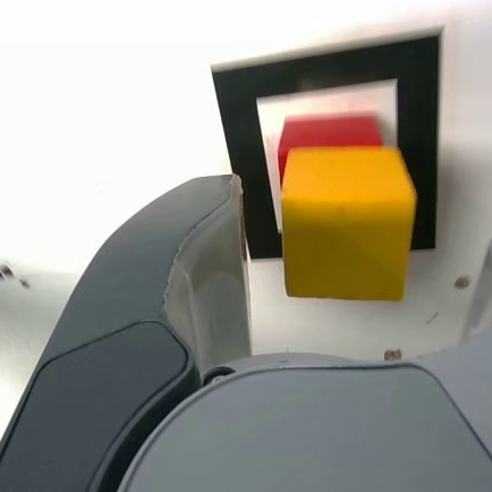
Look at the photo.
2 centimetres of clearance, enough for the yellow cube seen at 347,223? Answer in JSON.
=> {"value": false}
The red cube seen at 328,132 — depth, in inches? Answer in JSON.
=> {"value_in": 7.3}
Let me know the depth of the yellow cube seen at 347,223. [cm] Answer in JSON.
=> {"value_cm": 14.2}
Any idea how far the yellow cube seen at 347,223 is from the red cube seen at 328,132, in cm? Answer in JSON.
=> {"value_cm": 5.8}
